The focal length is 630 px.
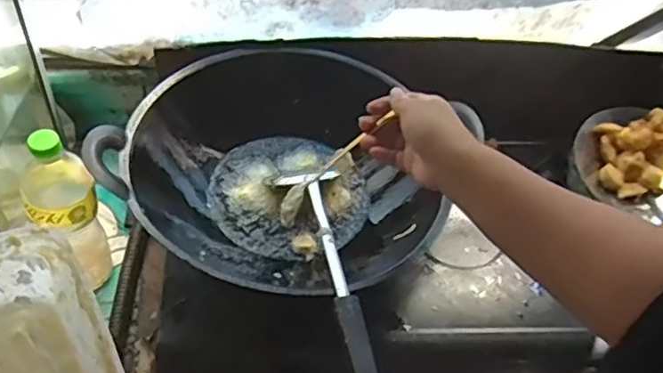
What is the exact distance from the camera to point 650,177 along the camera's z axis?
78.2 cm

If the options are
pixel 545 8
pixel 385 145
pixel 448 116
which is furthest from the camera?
pixel 545 8

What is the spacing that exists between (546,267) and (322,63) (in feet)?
1.33

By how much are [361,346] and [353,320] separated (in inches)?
1.15

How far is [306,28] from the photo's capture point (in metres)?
0.84

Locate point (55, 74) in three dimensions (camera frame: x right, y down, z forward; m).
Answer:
(-0.382, -0.153, 0.846)

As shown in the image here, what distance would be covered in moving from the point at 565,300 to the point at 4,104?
2.164ft

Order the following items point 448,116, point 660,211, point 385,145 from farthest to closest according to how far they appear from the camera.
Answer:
point 660,211 → point 385,145 → point 448,116

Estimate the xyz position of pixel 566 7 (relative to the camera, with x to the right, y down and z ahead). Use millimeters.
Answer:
(300, -229, 860)

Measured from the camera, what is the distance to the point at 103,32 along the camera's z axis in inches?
31.73

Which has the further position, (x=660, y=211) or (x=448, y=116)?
(x=660, y=211)

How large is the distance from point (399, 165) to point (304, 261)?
15.5cm

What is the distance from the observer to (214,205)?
0.73 metres

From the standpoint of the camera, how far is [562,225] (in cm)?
50.1

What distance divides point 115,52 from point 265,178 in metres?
0.28

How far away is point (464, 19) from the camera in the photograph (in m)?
0.84

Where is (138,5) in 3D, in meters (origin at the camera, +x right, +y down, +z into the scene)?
(-0.247, -0.226, 0.790)

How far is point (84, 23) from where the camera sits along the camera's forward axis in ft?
2.59

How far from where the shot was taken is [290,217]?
0.66 metres

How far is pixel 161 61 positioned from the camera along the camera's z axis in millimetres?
807

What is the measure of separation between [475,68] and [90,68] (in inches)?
20.57

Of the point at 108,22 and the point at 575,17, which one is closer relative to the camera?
the point at 108,22
